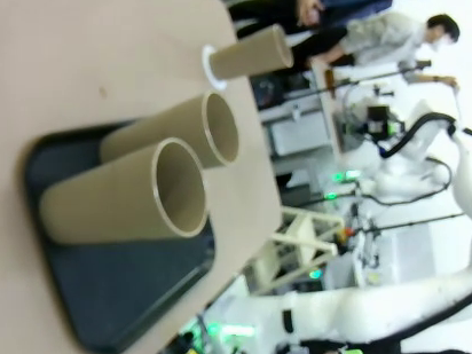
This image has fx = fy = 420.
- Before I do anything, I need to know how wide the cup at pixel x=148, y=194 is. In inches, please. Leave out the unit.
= 3.0
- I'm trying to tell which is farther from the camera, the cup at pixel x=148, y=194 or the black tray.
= black tray
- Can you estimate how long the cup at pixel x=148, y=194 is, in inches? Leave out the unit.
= 6.6
